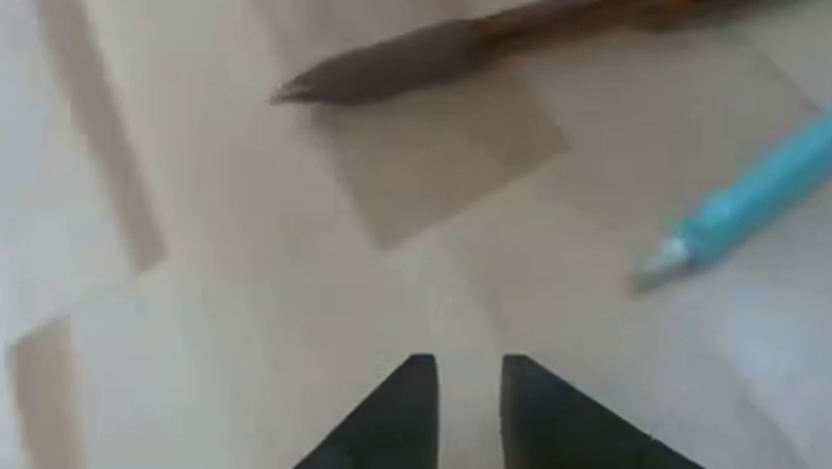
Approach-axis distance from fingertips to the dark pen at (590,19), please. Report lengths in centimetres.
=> 6.7 centimetres
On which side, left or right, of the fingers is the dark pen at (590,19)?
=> right
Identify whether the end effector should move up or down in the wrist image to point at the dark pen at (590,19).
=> up
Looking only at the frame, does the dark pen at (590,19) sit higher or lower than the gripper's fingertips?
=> higher
